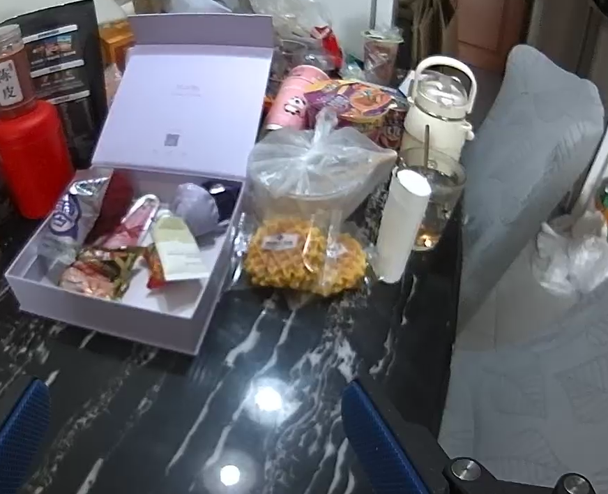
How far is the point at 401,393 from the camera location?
402 mm

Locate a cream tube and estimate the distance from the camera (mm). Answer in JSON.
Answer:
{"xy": [178, 245], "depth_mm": 449}

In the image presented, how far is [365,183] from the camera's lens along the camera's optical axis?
48.5cm

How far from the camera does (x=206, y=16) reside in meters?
0.547

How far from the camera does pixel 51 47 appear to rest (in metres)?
0.480

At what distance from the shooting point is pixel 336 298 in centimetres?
47.9

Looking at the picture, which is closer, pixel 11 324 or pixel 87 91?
pixel 11 324

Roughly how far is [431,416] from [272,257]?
0.775ft

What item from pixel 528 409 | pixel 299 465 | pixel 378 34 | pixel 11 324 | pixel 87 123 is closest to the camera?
pixel 299 465

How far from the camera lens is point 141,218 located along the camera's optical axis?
20.71 inches

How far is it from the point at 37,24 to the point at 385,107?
51.5 centimetres

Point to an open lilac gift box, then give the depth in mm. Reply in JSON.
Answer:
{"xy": [129, 322], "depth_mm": 387}

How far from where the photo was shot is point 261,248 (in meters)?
0.470

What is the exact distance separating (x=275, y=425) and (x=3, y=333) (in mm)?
313

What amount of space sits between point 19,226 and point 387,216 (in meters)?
0.488

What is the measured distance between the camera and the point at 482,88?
9.888ft

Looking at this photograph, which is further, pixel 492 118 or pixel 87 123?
pixel 492 118

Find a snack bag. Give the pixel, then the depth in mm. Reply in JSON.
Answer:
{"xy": [104, 269], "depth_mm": 428}

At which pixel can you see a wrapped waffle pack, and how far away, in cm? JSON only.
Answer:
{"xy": [303, 252], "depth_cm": 45.7}

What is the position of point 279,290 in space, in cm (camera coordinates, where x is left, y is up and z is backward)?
(2.7, -4.8, -47.9)

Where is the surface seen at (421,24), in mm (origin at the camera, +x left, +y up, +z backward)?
(-340, 572, -1001)
